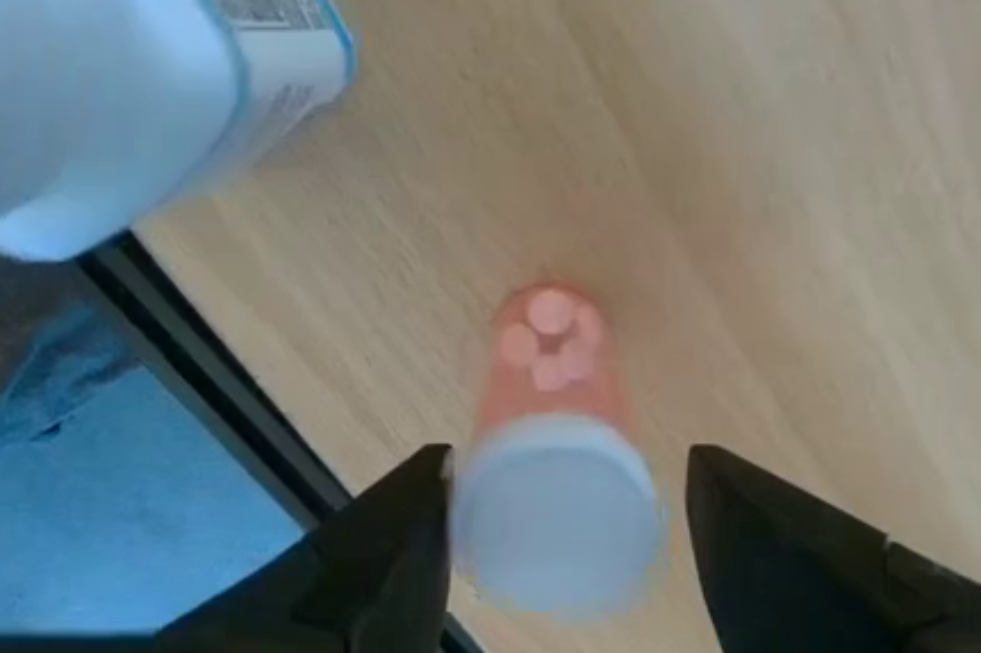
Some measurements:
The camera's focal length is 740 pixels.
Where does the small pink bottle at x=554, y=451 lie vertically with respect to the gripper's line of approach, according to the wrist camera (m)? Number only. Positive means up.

0.014

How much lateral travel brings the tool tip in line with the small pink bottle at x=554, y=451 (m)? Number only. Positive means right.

-0.006

